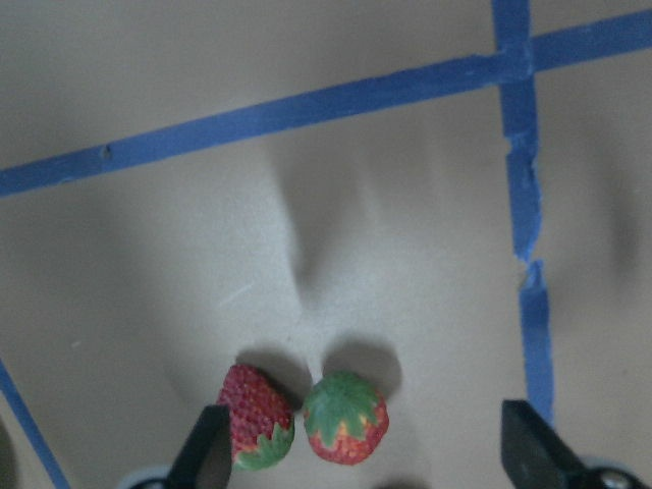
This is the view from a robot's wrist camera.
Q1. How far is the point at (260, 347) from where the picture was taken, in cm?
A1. approximately 19.2 centimetres

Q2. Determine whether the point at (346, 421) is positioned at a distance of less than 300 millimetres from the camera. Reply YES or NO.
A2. YES

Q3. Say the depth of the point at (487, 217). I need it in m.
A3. approximately 0.155 metres

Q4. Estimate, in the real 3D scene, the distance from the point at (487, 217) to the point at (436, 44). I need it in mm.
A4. approximately 56 millimetres

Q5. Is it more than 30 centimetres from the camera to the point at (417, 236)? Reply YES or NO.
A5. NO

